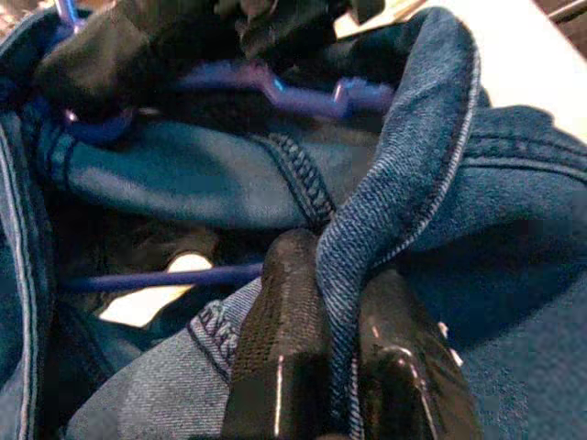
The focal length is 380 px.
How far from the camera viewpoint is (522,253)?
93 millimetres

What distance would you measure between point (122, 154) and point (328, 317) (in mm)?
110

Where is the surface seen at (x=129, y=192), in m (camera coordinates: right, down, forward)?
(-0.061, -0.010, 0.135)

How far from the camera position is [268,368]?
56 millimetres

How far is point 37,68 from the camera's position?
0.433 feet

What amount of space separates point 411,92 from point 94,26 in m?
0.108

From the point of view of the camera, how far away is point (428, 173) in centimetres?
7.7

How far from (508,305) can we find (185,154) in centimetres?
11.6

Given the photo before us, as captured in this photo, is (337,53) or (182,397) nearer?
(182,397)

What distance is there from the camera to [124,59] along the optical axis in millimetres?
123

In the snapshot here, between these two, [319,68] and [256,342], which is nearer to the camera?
[256,342]

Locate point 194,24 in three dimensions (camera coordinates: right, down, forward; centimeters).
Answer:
(-3.3, -6.3, 11.8)

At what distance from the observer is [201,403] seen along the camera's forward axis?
0.299 feet

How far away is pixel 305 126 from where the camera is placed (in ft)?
0.459

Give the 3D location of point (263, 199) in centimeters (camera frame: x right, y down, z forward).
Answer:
(-1.2, -0.7, 13.1)

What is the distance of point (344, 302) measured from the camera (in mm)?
68

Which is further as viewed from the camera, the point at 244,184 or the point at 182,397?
the point at 244,184

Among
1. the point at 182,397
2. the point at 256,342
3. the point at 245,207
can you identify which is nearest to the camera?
the point at 256,342

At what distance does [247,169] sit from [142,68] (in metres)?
0.049

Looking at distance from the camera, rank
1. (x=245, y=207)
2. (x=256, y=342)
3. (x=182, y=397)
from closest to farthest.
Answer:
(x=256, y=342) → (x=182, y=397) → (x=245, y=207)

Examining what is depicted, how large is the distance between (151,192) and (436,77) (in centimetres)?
10.1

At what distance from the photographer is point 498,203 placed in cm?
8.3
